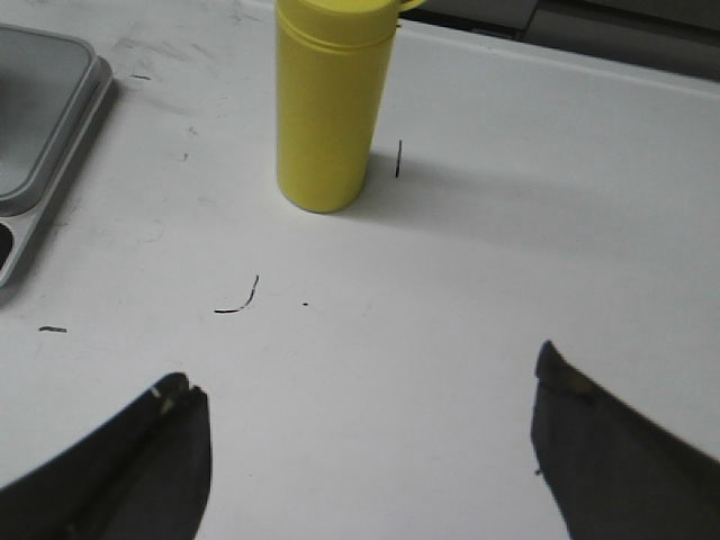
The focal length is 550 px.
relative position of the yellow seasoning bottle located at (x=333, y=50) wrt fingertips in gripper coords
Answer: The move is 0.016 m to the left, 0.070 m up and 0.192 m forward.
